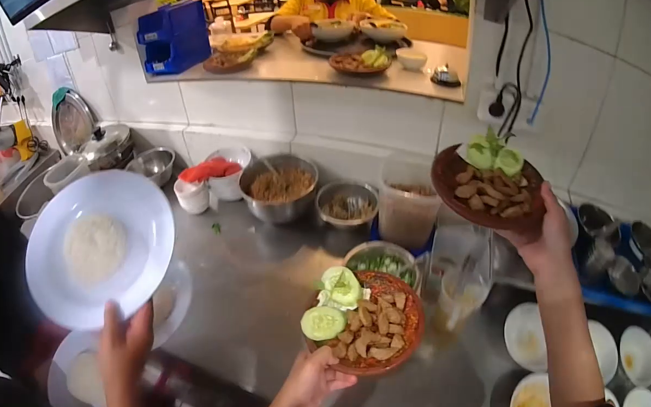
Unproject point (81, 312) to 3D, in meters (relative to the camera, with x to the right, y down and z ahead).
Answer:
(-0.304, 0.131, 0.323)

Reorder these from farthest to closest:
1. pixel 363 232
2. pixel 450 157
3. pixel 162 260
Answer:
pixel 363 232 > pixel 450 157 > pixel 162 260

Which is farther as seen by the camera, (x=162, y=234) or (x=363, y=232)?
(x=363, y=232)

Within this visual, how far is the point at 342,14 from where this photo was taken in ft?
4.322

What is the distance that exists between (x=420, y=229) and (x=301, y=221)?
32.3 centimetres

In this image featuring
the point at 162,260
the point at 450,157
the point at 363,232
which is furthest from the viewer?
the point at 363,232

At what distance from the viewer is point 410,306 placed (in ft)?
1.477

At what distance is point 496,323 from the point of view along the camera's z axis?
0.685m

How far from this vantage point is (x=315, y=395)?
0.368m

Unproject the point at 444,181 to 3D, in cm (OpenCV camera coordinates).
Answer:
(15.3, -3.0, 41.7)

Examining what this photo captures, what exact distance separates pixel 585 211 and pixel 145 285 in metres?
0.949

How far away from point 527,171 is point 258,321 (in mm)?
595

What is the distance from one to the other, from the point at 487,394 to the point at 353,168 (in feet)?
2.106

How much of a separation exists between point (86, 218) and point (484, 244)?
2.641 feet

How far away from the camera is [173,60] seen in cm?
95.4

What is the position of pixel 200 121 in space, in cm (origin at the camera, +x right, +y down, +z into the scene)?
(-41.4, -28.0, 105.6)

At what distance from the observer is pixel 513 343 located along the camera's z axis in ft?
1.846

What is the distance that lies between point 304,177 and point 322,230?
15.9 cm

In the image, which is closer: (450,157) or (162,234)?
(162,234)

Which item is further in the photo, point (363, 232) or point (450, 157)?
point (363, 232)

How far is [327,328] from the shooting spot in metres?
0.430

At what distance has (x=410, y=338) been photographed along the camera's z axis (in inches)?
16.12

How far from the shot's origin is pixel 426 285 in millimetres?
728
